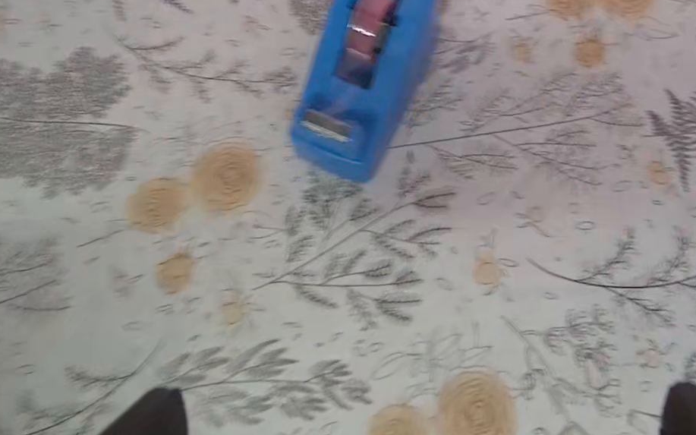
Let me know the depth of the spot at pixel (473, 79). 304 mm
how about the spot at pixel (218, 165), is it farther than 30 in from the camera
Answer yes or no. no
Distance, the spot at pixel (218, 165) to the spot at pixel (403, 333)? 139 mm
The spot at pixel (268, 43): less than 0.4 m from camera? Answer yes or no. yes
